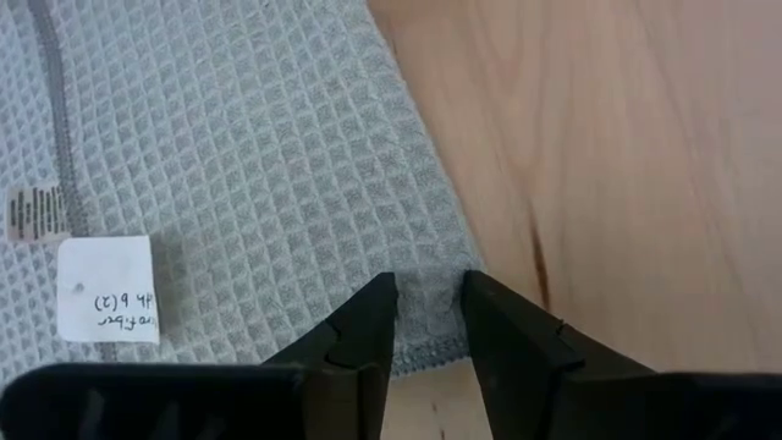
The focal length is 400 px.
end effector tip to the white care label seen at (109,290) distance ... 4 inches
